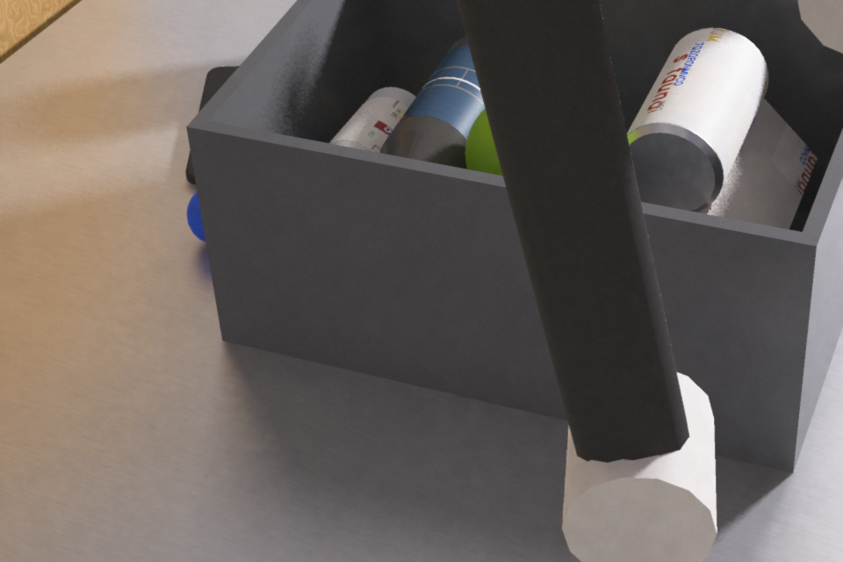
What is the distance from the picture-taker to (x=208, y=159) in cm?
108.1

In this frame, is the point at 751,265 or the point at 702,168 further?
the point at 702,168

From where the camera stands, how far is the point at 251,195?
1.08m

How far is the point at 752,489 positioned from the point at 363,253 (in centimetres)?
27.0

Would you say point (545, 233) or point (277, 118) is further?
point (277, 118)

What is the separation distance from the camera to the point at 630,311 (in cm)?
77.0

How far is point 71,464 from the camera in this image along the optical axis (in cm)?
109.4

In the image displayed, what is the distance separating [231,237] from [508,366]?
0.628 feet

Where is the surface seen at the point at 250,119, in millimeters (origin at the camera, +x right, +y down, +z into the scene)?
(-108, -102, 1129)

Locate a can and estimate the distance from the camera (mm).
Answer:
[696,118], 1060 mm

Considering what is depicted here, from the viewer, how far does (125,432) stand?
1114 millimetres

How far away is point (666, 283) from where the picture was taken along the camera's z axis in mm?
1002

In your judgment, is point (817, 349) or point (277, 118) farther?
point (277, 118)

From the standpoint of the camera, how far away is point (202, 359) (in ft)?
3.82

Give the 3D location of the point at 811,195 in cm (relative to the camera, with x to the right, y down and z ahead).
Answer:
(27.0, -5.9, 123.4)

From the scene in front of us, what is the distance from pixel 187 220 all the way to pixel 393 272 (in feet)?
0.85

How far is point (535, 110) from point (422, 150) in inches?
15.90

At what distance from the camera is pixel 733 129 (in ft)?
3.54
